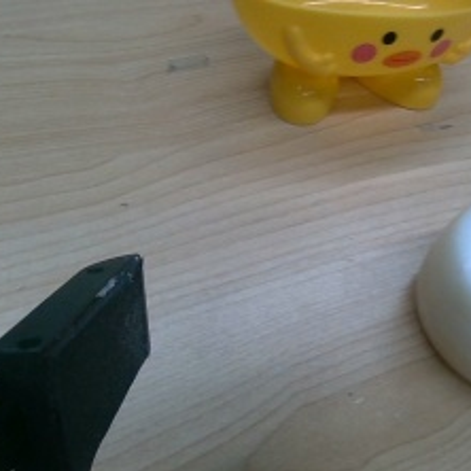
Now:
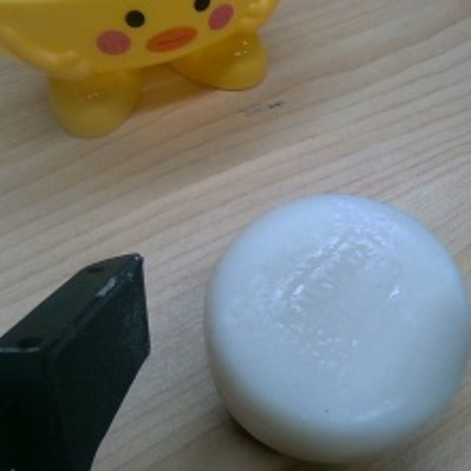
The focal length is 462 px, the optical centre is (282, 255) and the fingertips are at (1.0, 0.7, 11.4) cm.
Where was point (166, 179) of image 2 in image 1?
[362, 168]
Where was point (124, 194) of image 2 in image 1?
[328, 173]
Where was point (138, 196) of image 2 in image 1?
[341, 176]
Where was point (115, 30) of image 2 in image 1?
[371, 44]
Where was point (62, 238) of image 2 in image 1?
[283, 197]
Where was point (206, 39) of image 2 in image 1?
[422, 63]
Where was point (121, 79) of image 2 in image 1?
[332, 84]
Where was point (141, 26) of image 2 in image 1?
[390, 44]
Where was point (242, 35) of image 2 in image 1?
[432, 66]
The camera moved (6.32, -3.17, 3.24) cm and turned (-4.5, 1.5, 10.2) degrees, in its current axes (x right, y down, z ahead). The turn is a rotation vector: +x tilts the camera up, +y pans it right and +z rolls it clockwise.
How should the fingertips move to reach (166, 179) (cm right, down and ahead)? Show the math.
Match in image 1: (362, 168)
Lens distortion: small
With the camera's turn undone = (362, 168) rotated by (4.5, -1.5, -10.2) degrees = (331, 118)
Parallax in x = 331 − 166 = 165 px
Pixels from centre = 331 − 282 = 49 px
Depth = (focal length × move right − pixels from centre × move ahead) ÷ parallax = (462 × 6.32 − 49 × 3.24) ÷ 165 = (2919.84 − 158.76) ÷ 165 = 2761.08 ÷ 165 = 16.7 cm
Right of the camera = (x − centre x) × depth ÷ focal length = (166 − 282) × 16.7 ÷ 462 = -4.2 cm
Down from the camera = (y − centre y) × depth ÷ focal length = (179 − 255) × 16.7 ÷ 462 = -2.7 cm
From the fingertips = (right, down, depth) − fingertips = (-4.2, -2.7, 16.7) − (1.0, 0.7, 11.4) = (-5.2, -3.4, 5.3) cm
Between the fingers? no
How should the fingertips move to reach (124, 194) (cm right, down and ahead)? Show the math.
Match in image 1: (328, 173)
Lens distortion: small
With the camera's turn undone = (328, 173) rotated by (4.5, -1.5, -10.2) degrees = (298, 129)
Parallax in x = 298 − 124 = 174 px
Pixels from centre = 298 − 282 = 16 px
Depth = (focal length × move right − pixels from centre × move ahead) ÷ parallax = (462 × 6.32 − 16 × 3.24) ÷ 174 = (2919.84 − 51.84) ÷ 174 = 2868 ÷ 174 = 16.5 cm
Right of the camera = (x − centre x) × depth ÷ focal length = (124 − 282) × 16.5 ÷ 462 = -5.6 cm
Down from the camera = (y − centre y) × depth ÷ focal length = (194 − 255) × 16.5 ÷ 462 = -2.2 cm
From the fingertips = (right, down, depth) − fingertips = (-5.6, -2.2, 16.5) − (1.0, 0.7, 11.4) = (-6.6, -2.9, 5.1) cm
Between the fingers? no
